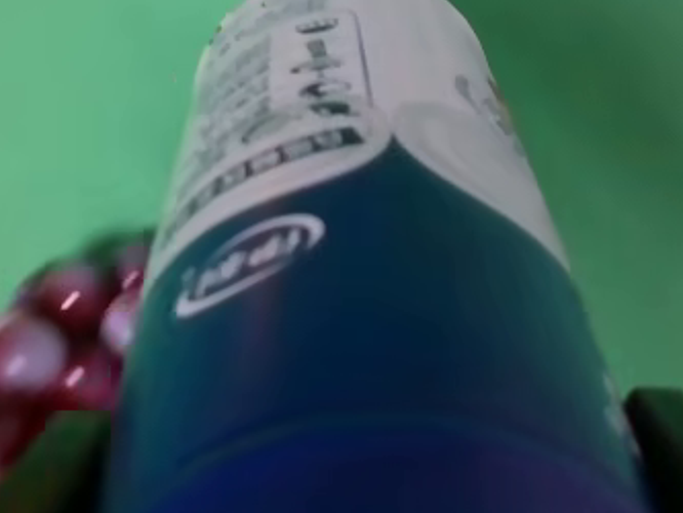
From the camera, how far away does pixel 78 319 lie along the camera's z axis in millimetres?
316

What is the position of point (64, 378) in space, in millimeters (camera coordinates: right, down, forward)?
(-69, 30, 311)

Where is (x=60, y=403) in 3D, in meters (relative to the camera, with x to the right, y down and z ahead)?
(-0.070, 0.036, 0.312)

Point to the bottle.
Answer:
(359, 364)

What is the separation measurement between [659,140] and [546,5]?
5.9 centimetres

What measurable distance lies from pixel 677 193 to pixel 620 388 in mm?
66

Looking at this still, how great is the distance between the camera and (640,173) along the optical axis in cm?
40.4

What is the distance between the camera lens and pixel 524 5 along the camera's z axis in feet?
1.257

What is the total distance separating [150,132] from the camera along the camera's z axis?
0.352 meters

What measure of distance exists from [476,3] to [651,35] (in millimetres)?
61

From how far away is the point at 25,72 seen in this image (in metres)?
0.339

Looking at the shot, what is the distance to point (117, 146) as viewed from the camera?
349mm

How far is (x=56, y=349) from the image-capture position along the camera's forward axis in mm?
305

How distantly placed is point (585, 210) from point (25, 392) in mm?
187

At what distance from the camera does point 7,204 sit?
342mm
